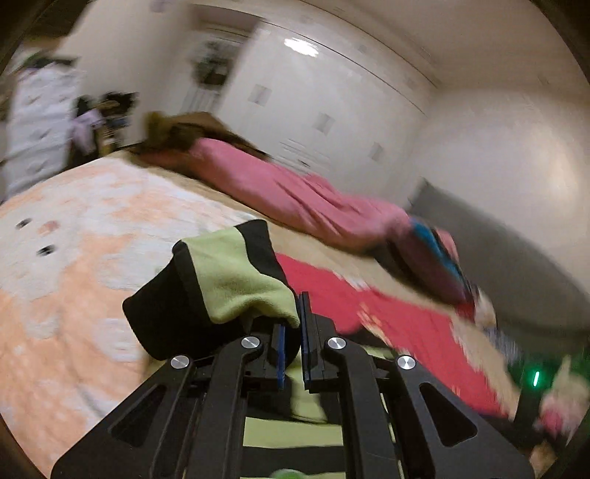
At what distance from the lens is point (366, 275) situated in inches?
30.99

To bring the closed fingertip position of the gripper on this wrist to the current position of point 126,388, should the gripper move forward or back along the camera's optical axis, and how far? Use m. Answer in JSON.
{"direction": "forward", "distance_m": 0.034}

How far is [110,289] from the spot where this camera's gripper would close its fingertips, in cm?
31.6

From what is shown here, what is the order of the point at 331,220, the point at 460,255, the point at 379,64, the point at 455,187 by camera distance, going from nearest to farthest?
the point at 331,220 → the point at 460,255 → the point at 455,187 → the point at 379,64

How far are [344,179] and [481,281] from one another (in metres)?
2.047

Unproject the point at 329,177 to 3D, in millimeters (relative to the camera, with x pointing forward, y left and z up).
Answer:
(2726, -459, 820)

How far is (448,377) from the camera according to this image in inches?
15.93

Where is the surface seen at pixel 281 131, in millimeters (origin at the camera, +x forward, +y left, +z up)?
(2381, 128, 1273)

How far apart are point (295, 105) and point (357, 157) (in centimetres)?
101.4

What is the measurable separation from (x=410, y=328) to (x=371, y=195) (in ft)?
8.677

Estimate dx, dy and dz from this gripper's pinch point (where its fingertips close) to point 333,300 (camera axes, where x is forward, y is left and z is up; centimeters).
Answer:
(38.3, -9.6, -10.2)

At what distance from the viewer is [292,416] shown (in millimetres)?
224

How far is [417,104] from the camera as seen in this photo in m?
2.362

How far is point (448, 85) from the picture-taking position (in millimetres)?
2010

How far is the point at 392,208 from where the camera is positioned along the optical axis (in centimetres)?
99.9

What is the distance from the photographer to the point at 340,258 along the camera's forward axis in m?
0.808

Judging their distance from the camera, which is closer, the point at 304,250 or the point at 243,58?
the point at 304,250

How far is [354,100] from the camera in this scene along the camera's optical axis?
7.492 ft

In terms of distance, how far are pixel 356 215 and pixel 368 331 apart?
22.56 inches

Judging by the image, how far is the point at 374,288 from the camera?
656 mm

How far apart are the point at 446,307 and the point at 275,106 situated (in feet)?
8.104

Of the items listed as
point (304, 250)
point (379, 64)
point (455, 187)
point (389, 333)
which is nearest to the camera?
point (389, 333)

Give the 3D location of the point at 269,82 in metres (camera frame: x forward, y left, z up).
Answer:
(2.071, 0.270, 1.794)

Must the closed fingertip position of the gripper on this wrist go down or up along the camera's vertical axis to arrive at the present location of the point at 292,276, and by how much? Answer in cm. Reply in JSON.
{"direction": "down", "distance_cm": 4.3}

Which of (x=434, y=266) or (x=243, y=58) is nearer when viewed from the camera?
(x=434, y=266)

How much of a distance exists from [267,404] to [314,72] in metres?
2.856
